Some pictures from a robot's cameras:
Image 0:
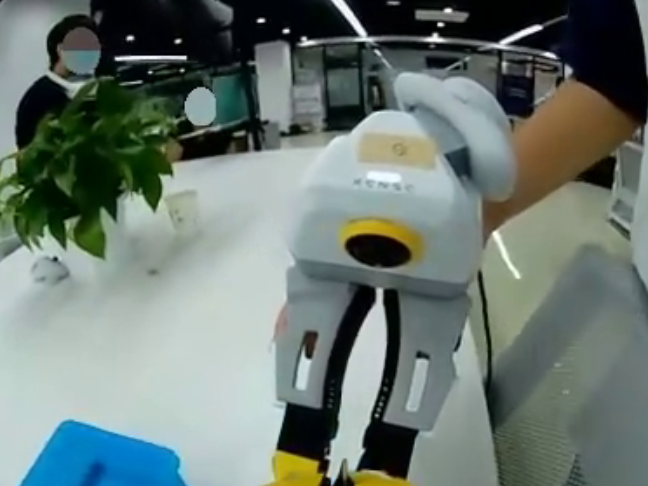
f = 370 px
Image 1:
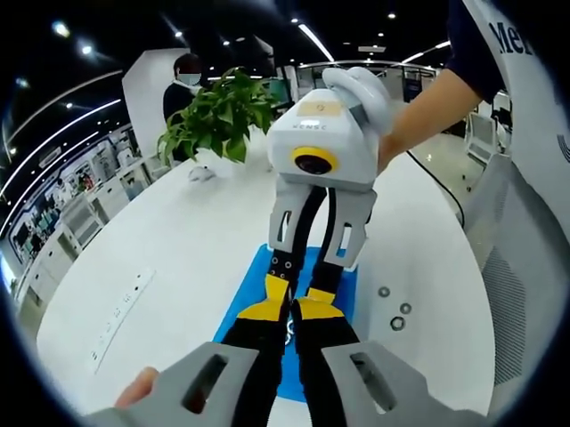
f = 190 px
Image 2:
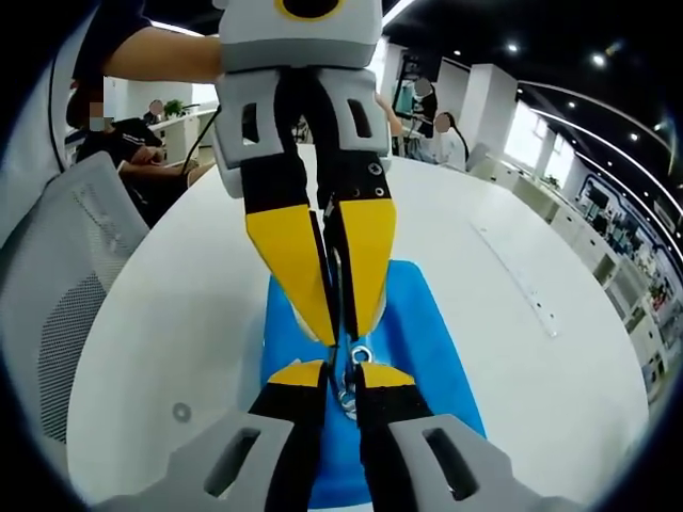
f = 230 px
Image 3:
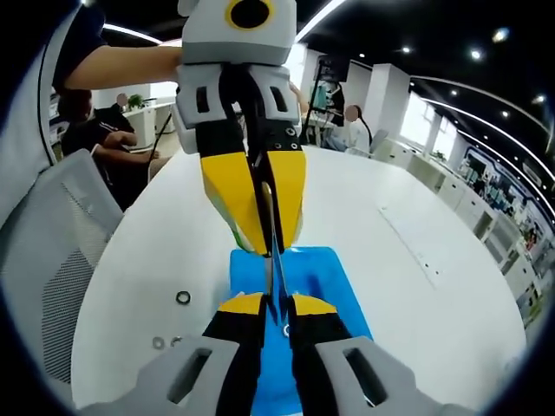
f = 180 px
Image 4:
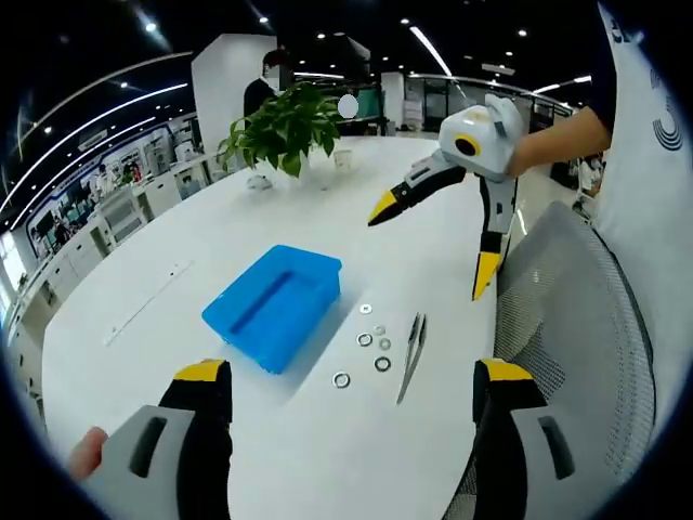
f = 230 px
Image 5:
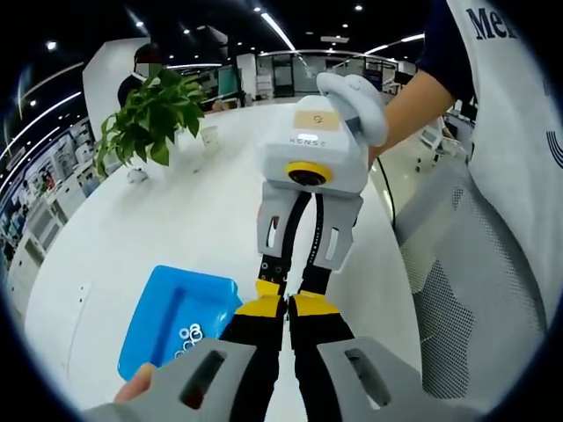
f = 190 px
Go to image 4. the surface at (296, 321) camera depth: 239 millimeters
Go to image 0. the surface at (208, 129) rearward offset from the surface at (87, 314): 1224 millimeters
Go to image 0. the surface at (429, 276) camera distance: 136 millimeters
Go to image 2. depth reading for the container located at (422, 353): 160 millimeters
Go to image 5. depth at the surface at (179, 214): 363 millimeters
